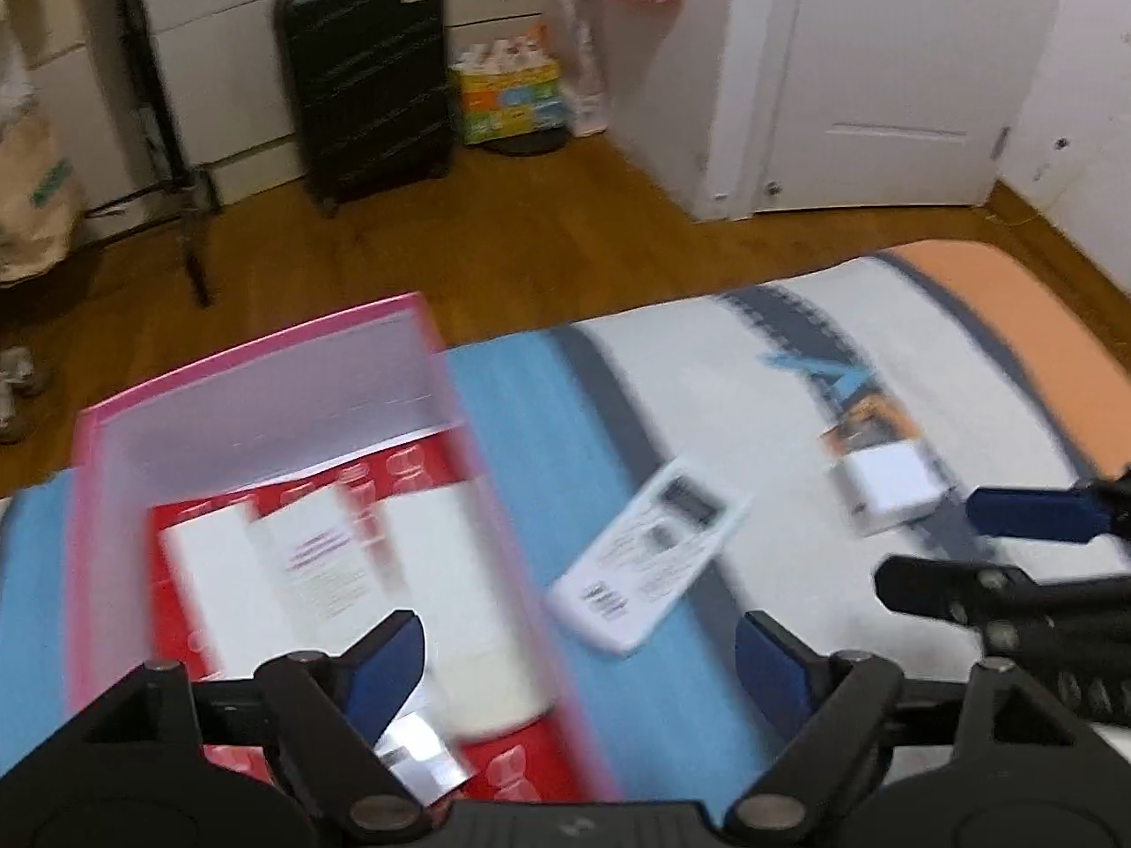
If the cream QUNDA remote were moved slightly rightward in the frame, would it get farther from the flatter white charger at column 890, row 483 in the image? no
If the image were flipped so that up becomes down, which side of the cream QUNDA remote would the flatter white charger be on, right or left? right
